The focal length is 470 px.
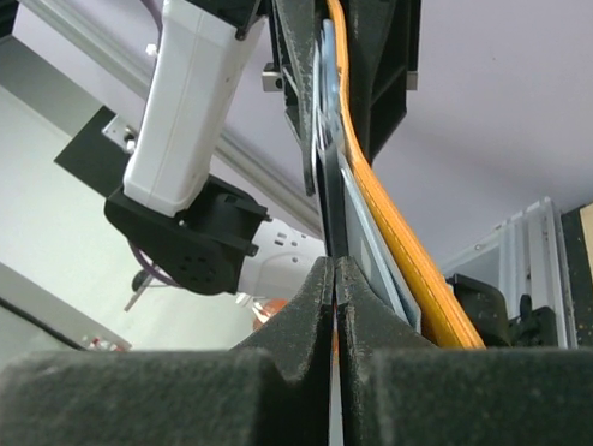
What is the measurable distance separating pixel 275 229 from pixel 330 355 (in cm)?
36.7

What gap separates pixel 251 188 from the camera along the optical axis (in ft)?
2.58

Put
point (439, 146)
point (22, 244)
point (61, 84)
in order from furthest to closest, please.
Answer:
1. point (61, 84)
2. point (22, 244)
3. point (439, 146)

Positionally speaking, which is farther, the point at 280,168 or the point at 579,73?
the point at 280,168

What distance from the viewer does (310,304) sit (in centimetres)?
10.1

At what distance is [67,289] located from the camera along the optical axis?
2.66m

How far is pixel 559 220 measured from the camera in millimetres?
629

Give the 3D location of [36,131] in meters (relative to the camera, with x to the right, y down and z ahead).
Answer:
(-1.581, -0.558, 2.985)

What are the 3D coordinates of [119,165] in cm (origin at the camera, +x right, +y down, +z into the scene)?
(-43.9, -14.4, 120.9)

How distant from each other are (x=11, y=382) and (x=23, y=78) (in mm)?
3699

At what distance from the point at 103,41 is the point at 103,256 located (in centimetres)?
230.8

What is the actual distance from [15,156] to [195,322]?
141.7cm

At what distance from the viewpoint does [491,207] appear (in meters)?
0.70

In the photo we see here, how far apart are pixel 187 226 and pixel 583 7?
0.48m

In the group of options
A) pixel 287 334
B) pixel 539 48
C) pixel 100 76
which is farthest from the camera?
pixel 100 76

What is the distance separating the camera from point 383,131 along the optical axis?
22.0cm

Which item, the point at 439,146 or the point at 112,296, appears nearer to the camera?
the point at 439,146

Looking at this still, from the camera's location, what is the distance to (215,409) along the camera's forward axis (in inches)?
1.30

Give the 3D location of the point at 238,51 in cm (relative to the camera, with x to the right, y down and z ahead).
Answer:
(-3.9, -11.5, 31.7)

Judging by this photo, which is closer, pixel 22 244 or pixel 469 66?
pixel 469 66

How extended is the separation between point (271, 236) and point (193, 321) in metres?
2.60

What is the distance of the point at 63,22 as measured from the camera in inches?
27.47

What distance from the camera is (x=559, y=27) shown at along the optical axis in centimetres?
50.4
